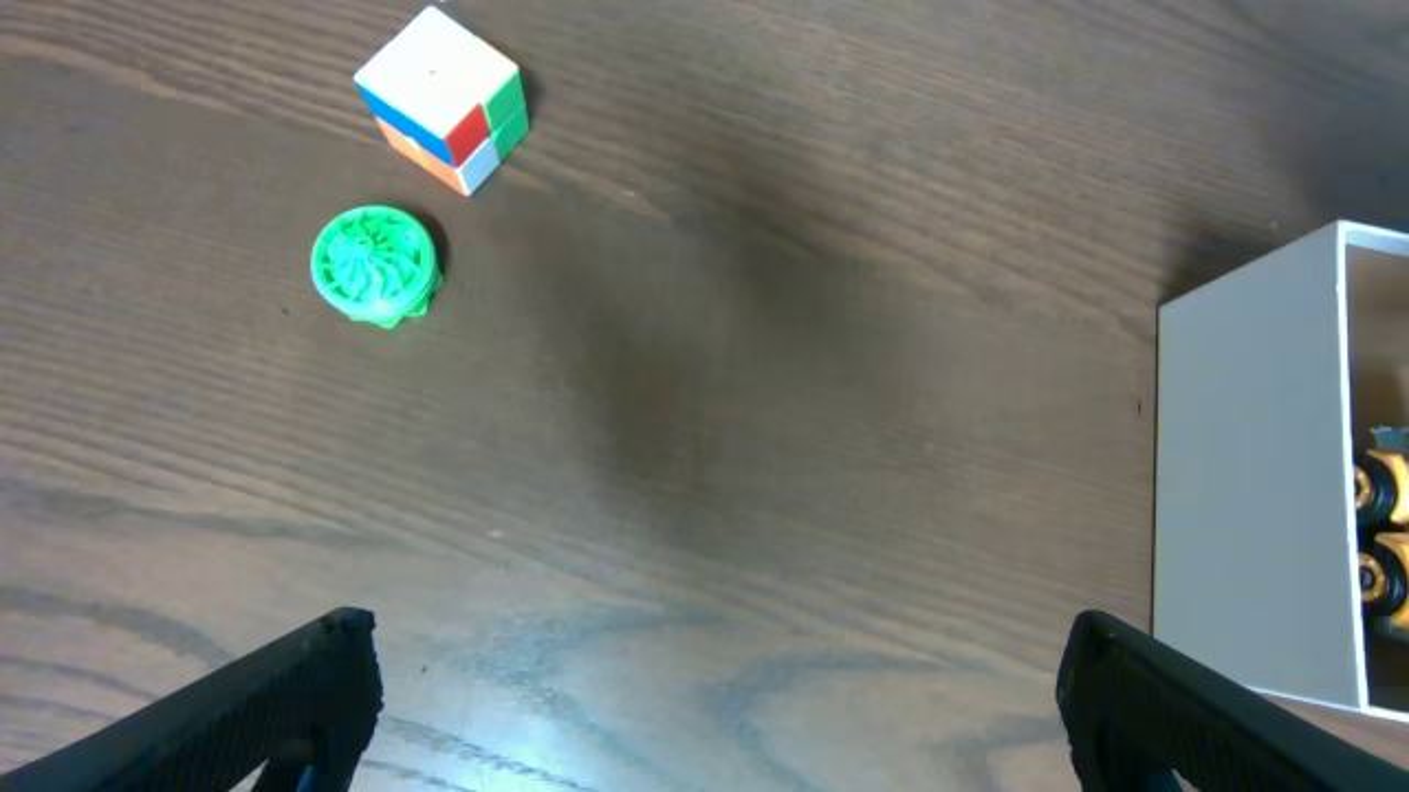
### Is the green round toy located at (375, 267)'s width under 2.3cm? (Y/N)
N

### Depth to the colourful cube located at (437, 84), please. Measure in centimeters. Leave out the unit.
30.6

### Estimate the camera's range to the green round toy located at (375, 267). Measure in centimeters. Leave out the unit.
31.1

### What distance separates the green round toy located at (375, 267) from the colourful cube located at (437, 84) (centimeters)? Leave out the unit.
8.3

